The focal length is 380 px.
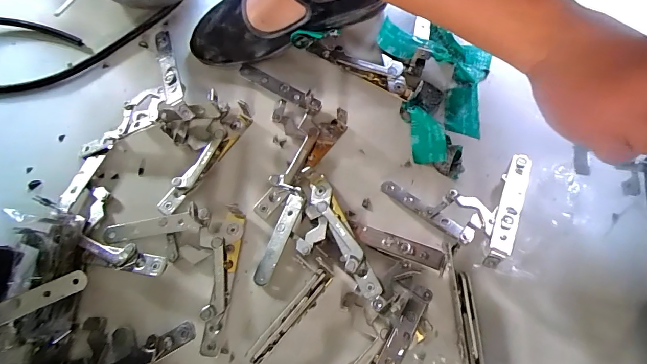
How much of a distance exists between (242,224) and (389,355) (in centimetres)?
19.5

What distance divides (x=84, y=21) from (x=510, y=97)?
544mm

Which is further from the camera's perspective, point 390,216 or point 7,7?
point 7,7

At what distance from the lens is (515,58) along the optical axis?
294 mm

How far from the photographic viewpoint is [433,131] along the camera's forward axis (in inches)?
17.06

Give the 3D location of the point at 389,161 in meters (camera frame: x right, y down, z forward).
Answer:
(0.076, -0.023, 0.440)

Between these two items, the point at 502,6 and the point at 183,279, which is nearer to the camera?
the point at 502,6

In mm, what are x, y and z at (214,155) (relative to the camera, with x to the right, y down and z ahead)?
(-121, -29, 422)

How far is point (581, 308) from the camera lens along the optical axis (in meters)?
0.393

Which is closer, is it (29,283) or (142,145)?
(29,283)

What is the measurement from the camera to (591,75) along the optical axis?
262 millimetres

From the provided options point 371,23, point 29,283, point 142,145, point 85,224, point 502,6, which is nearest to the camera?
point 502,6

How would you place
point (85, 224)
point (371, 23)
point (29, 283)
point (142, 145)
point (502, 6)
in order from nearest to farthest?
point (502, 6), point (29, 283), point (85, 224), point (142, 145), point (371, 23)

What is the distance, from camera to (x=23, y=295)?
34.2 centimetres

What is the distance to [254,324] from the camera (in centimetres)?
38.1

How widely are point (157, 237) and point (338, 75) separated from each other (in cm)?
27.5

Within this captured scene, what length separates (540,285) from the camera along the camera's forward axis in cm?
39.9

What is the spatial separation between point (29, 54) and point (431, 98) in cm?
56.6

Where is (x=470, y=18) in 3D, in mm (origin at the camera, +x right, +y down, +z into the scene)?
(107, -119, 275)

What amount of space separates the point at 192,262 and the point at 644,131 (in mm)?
398

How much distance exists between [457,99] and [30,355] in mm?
522

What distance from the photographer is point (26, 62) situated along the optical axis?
1.798 ft

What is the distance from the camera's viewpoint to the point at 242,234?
15.95 inches
